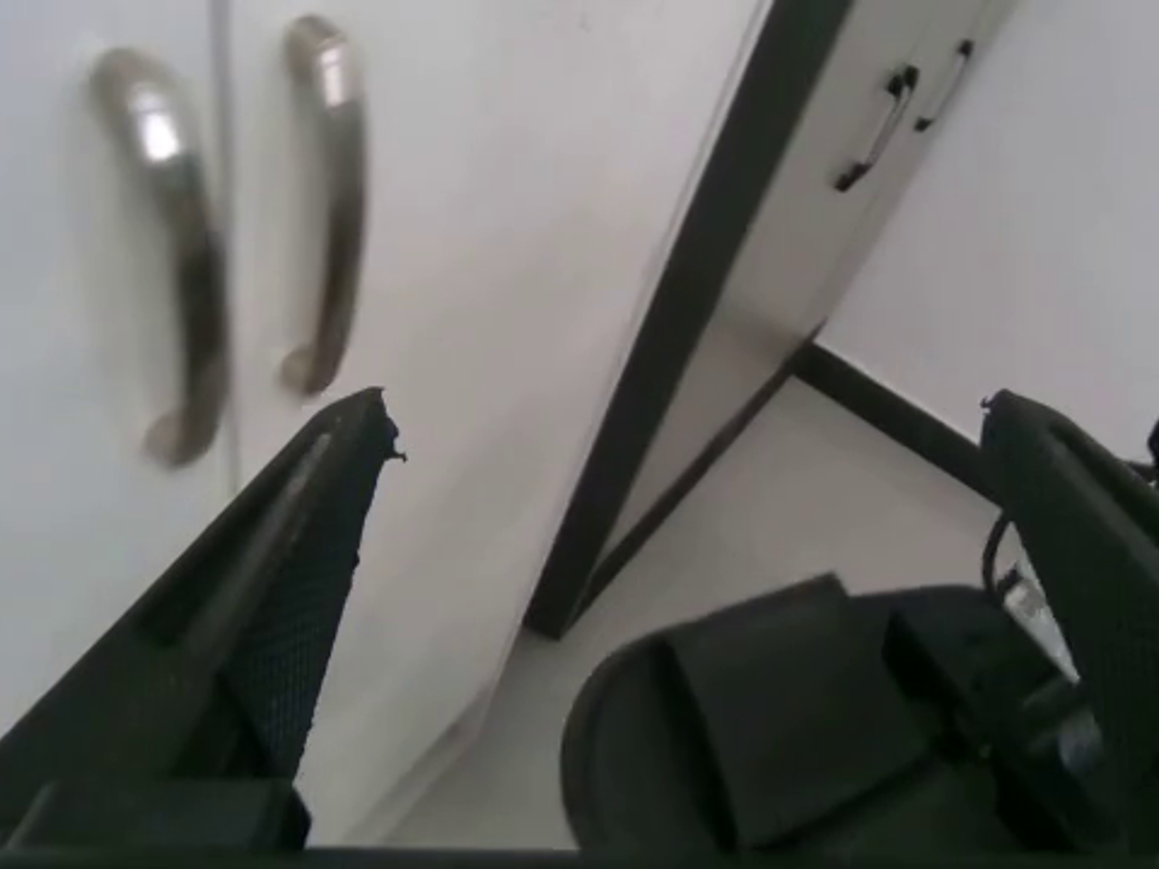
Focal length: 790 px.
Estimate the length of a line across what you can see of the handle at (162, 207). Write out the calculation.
Actual size ≈ 9.5 cm
Endpoints: (140, 55), (199, 454)
Apparent size = √((199 - 140)² + (454 - 55)²) = 403 px
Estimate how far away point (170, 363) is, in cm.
19.2
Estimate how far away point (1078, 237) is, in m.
1.052
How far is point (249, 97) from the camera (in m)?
0.185
